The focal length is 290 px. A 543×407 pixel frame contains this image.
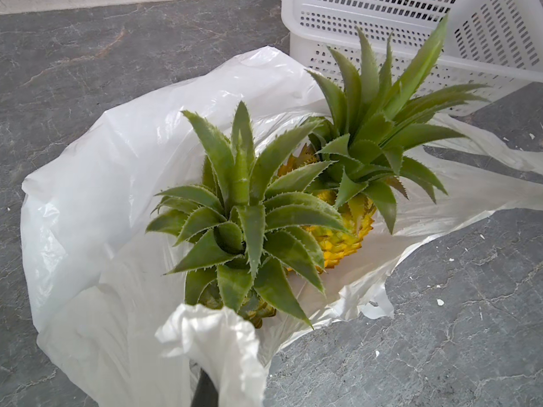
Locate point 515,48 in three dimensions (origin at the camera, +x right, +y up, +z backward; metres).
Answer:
(0.324, 0.196, -0.461)

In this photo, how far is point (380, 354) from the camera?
319 millimetres

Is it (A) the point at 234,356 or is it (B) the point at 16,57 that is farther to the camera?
(B) the point at 16,57

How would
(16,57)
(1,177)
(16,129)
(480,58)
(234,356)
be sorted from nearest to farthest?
(234,356), (1,177), (16,129), (16,57), (480,58)

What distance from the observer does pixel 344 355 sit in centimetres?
31.0

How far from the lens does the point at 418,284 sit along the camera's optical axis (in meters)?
0.365

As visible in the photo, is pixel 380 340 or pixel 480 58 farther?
pixel 480 58

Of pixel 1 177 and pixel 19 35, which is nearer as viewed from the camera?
pixel 1 177

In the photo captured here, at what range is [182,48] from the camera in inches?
17.72

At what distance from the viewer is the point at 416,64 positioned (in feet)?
0.664

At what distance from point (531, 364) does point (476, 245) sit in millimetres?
126

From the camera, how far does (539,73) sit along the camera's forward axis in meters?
0.402

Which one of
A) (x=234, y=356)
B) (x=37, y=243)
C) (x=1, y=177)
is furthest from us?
(x=1, y=177)

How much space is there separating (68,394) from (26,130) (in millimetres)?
306

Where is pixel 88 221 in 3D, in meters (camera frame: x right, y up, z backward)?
(-0.190, -0.017, -0.272)

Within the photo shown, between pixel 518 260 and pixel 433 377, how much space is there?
0.628ft

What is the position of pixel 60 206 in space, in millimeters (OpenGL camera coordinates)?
(-213, -2, -260)

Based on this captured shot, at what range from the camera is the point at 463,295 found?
0.372 m

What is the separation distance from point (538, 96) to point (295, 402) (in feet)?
2.022

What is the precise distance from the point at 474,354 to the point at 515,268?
127 millimetres

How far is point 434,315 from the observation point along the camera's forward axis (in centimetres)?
35.2

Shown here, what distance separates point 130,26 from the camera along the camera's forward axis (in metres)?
0.450

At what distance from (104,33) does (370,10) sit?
0.460 meters
